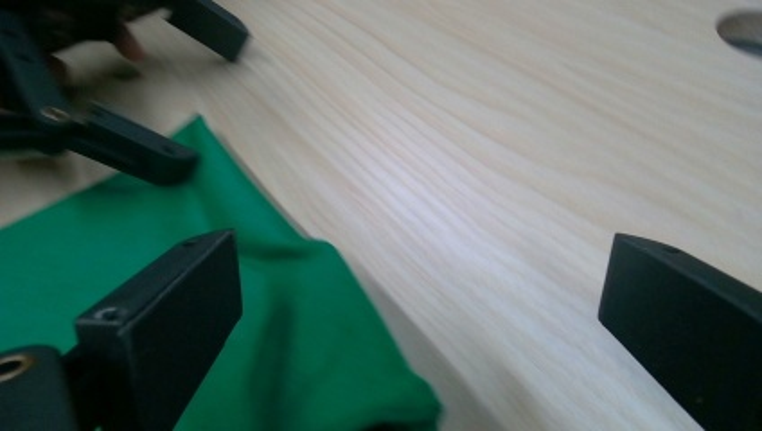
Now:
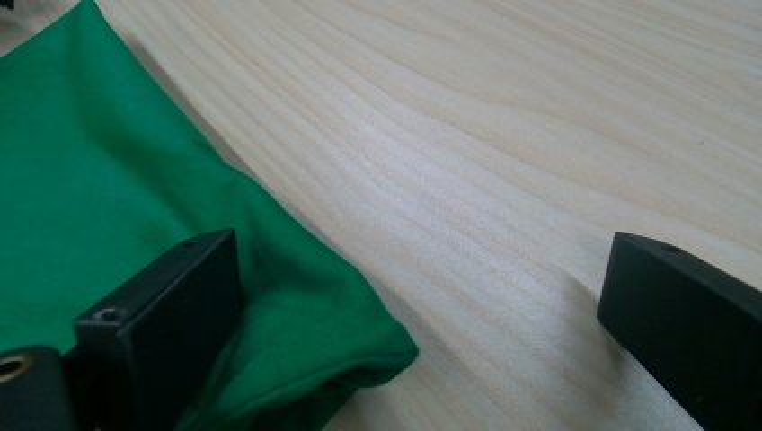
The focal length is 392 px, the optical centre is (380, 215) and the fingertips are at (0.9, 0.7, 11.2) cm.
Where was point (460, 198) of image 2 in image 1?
[544, 249]
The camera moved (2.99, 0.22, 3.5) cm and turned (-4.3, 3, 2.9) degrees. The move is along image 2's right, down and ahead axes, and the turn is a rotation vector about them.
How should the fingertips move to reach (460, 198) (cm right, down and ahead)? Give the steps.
Same point in image 1: (544, 249)
Lens distortion: small
With the camera's turn undone = (544, 249) rotated by (4.3, -3, -2.9) degrees = (521, 211)
Disparity in x = 521 − 460 = 61 px
Pixels from centre = 521 − 380 = 141 px
Depth = (focal length × move right − pixels from centre × move ahead) ÷ disparity = (392 × 2.99 − 141 × 3.5) ÷ 61 = (1172.08 − 493.5) ÷ 61 = 678.58 ÷ 61 = 11.1 cm
Right of the camera = (x − centre x) × depth ÷ focal length = (460 − 380) × 11.1 ÷ 392 = 2.3 cm
Down from the camera = (y − centre y) × depth ÷ focal length = (198 − 215) × 11.1 ÷ 392 = -0.5 cm
From the fingertips = (right, down, depth) − fingertips = (2.3, -0.5, 11.1) − (0.9, 0.7, 11.2) = (1.4, -1.2, -0.1) cm
Between the fingers? maybe
